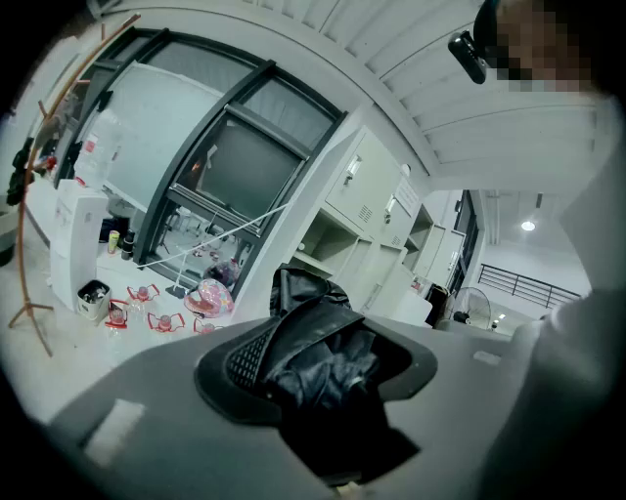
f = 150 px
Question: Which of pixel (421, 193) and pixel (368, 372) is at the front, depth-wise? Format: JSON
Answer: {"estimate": "pixel (368, 372)"}

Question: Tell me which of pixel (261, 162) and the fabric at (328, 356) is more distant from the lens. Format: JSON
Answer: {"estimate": "pixel (261, 162)"}

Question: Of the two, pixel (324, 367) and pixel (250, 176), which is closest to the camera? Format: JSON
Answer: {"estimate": "pixel (324, 367)"}

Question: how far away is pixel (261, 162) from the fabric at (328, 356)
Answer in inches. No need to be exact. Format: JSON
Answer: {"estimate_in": 56}

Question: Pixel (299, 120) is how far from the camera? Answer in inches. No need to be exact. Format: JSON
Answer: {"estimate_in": 46}

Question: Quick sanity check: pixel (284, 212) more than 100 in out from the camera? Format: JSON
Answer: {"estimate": false}

